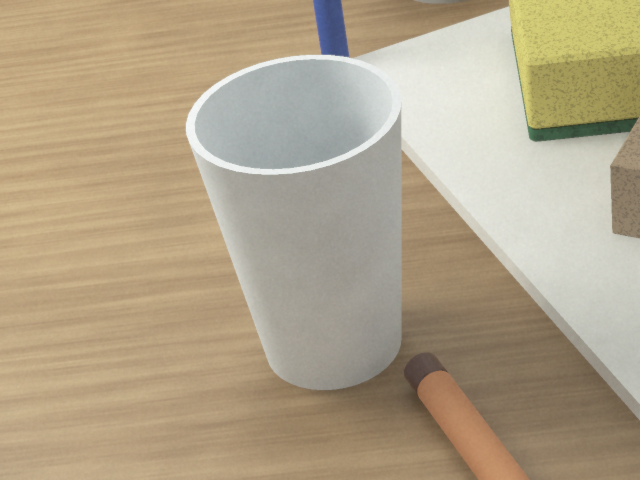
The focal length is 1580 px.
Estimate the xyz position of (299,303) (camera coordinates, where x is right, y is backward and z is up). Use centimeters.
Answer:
(-0.7, -54.9, -2.2)

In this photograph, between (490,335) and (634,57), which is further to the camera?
(634,57)

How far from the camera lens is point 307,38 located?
788 millimetres

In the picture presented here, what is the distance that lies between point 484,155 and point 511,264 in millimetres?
73

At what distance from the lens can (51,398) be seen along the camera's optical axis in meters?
0.60

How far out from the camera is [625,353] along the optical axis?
0.56 meters

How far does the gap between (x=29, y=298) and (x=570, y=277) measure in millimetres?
220

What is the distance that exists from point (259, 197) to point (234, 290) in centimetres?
12.3

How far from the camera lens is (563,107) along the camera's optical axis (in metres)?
0.66

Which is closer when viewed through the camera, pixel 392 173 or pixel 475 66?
pixel 392 173

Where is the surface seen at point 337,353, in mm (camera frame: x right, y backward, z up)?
(6, -566, -41)

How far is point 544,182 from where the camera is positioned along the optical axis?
650mm

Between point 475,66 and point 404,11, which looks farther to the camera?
point 404,11

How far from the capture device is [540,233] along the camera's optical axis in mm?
623

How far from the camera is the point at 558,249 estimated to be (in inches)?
24.15

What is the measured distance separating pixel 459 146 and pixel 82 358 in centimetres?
18.7

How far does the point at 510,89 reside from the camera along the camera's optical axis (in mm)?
710

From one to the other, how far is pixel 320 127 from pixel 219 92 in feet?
0.14

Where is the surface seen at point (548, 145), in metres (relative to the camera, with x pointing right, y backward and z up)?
(0.097, -0.671, 0.040)

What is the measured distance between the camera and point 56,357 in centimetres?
61.6

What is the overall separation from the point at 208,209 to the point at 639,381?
0.710 ft

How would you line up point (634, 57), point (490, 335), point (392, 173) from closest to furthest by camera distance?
point (392, 173) → point (490, 335) → point (634, 57)

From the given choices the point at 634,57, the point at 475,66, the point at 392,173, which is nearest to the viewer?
the point at 392,173
